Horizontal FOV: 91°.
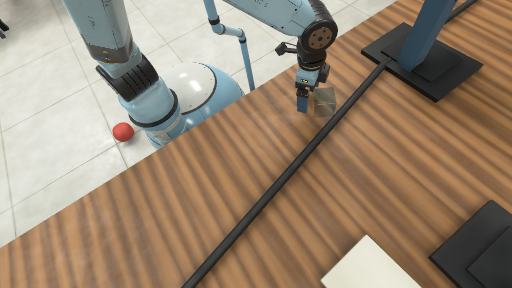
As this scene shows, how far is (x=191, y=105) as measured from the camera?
3.454ft

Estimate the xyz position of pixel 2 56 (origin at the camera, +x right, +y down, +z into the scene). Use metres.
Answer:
(-2.721, -0.939, 2.714)

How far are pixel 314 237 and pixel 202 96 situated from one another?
2.408 feet

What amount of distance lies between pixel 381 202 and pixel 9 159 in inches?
103.58

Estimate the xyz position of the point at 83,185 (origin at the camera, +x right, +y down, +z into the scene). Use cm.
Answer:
(-121.6, 29.3, 178.3)

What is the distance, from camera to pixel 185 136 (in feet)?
2.523

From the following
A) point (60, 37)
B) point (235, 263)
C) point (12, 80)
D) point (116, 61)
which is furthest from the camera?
point (60, 37)

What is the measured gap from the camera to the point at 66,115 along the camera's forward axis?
2.148 m

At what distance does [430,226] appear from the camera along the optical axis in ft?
1.843

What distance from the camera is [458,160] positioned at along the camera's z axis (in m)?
0.627

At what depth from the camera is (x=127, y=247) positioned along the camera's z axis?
2.048ft

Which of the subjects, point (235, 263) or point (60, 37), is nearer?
point (235, 263)

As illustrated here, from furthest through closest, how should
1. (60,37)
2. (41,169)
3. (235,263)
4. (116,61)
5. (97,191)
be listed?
1. (60,37)
2. (41,169)
3. (97,191)
4. (116,61)
5. (235,263)

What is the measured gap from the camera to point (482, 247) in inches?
20.24

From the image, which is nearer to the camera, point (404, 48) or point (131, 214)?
point (131, 214)

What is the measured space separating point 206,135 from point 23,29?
11.795 ft

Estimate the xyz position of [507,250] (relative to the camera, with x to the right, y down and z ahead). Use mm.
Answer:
(495, 210, 498)

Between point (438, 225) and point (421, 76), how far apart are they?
1.394ft

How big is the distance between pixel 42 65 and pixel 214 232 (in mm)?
2985

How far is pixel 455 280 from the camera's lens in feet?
1.618

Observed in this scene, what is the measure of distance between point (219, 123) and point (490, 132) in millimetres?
729

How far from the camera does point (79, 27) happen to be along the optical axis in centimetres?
51.0

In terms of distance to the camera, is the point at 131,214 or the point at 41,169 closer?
the point at 131,214
